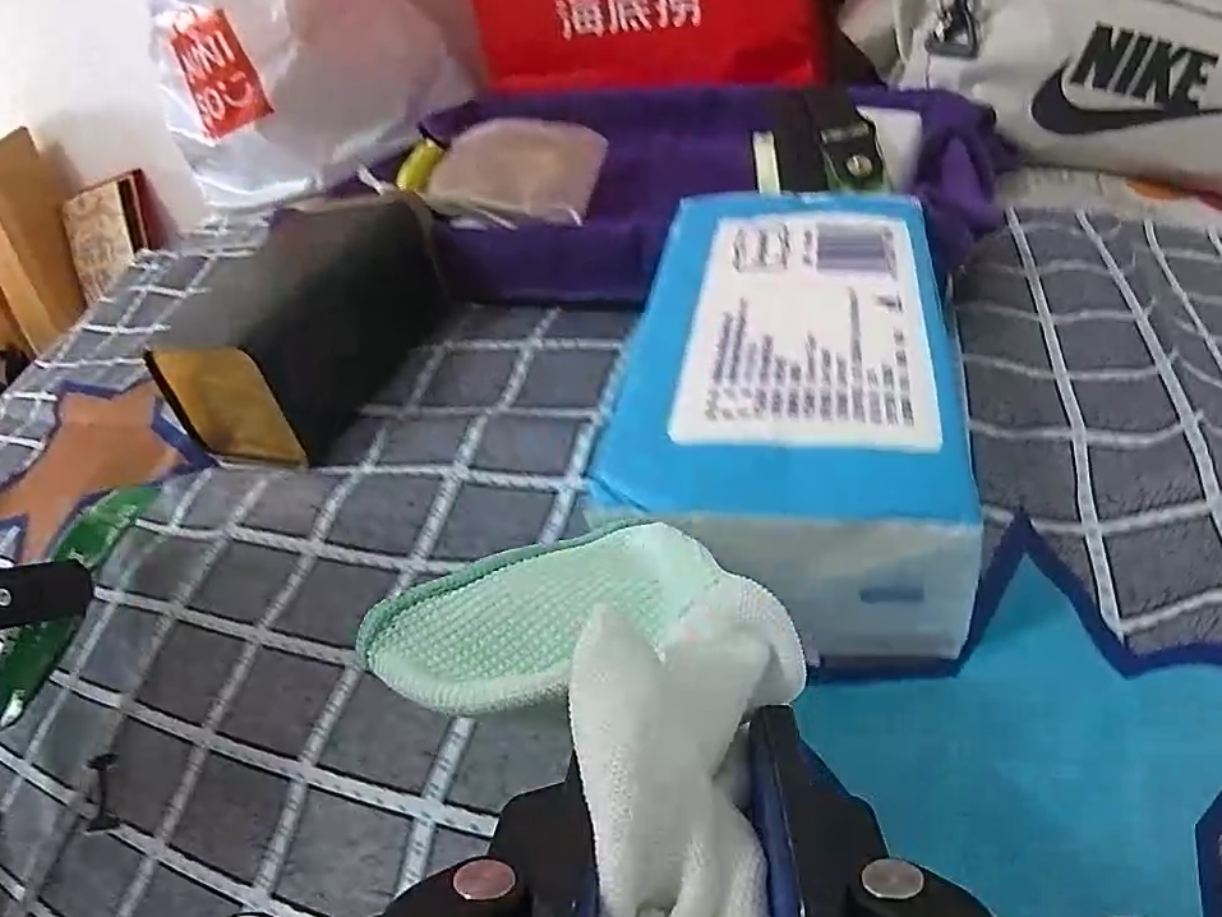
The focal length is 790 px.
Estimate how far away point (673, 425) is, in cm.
18.5
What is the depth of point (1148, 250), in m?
0.327
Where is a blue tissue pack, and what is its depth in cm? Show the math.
Location: (788, 416)
Opposite edges: (604, 427), (965, 427)
Size in pixels = 965 − 604 = 361 px
Actual size ≈ 8.6 cm
Depth = focal length × actual size ÷ size in pixels = 790 × 8.6 ÷ 361 = 18.8 cm
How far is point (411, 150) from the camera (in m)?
0.422
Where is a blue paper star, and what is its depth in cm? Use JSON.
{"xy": [1065, 774], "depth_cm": 16.5}
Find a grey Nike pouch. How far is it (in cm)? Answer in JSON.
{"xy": [1115, 54], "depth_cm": 33.8}
